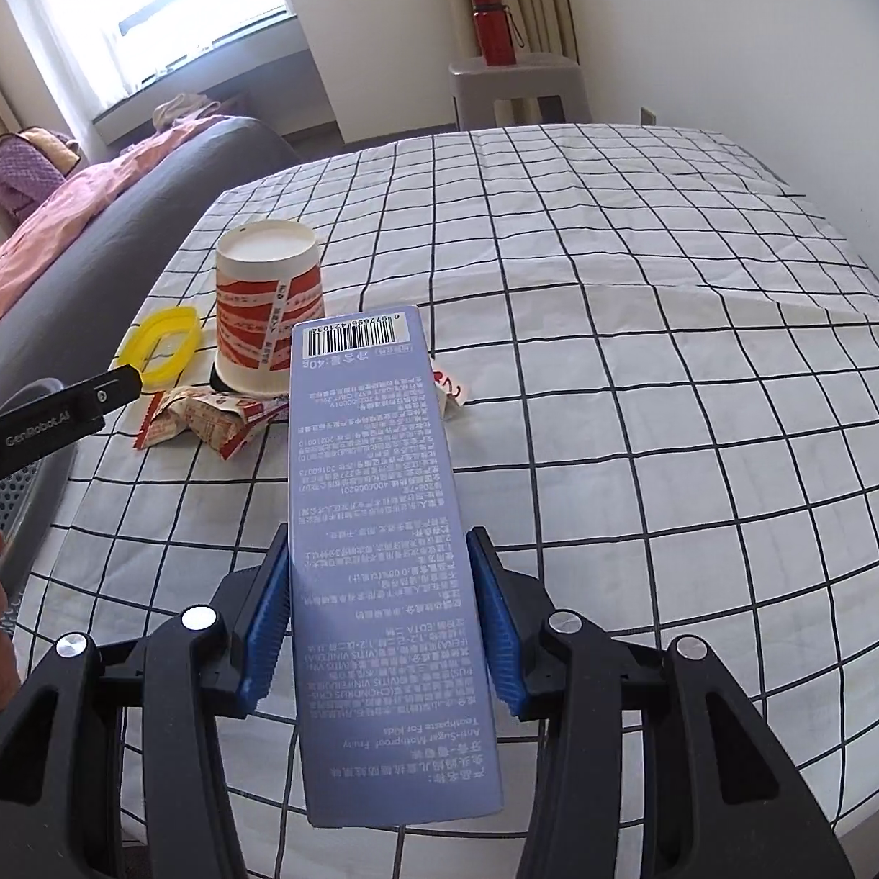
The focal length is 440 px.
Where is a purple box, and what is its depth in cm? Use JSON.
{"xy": [396, 721], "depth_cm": 7.7}
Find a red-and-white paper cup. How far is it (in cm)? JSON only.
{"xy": [268, 276], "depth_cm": 19.5}
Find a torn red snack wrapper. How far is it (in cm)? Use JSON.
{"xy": [224, 422], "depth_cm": 22.1}
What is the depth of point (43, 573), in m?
0.218
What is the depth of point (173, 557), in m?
0.209
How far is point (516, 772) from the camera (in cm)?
11.5
